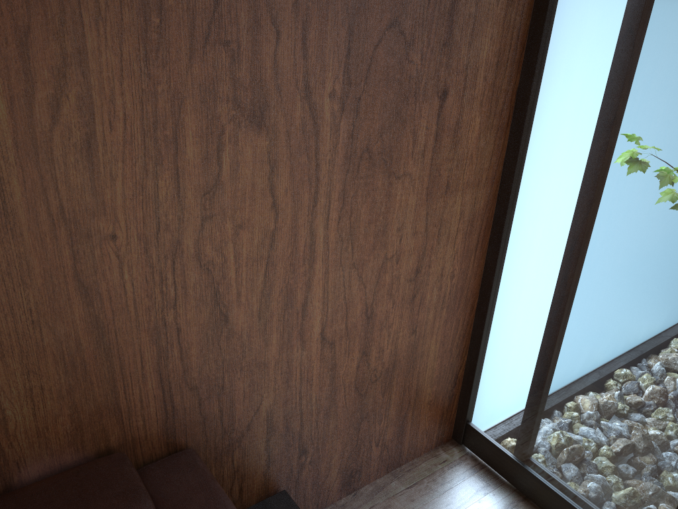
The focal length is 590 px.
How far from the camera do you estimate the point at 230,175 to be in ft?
3.86

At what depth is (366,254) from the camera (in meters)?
1.50

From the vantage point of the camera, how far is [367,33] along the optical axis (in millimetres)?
1244

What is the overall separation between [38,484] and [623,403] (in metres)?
1.40

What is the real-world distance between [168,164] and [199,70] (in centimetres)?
18

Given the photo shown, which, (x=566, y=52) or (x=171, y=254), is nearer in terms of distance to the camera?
(x=171, y=254)

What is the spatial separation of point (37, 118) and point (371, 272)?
2.82ft

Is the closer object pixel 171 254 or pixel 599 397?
pixel 171 254

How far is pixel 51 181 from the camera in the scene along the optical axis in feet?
3.21

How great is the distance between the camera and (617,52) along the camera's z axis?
1389 mm

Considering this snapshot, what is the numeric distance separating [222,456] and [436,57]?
110cm

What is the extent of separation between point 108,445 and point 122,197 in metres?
0.55

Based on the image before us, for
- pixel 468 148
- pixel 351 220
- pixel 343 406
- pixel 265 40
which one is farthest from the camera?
pixel 343 406

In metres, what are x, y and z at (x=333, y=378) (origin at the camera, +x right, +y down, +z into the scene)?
(-0.04, 0.33, 1.61)

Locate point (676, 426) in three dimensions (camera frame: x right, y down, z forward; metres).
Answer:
(0.82, 0.42, 1.46)

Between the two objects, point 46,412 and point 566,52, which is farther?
point 566,52

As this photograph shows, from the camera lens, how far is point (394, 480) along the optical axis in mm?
1946

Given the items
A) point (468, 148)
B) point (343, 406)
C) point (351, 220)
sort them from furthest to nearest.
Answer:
point (343, 406) → point (468, 148) → point (351, 220)

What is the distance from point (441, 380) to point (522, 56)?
1.03 meters

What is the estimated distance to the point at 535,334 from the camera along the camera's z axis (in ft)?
5.76

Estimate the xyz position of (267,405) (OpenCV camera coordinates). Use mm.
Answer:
(-206, 375, 1495)

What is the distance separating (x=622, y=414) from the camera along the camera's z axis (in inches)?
62.1

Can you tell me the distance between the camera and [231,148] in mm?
1154
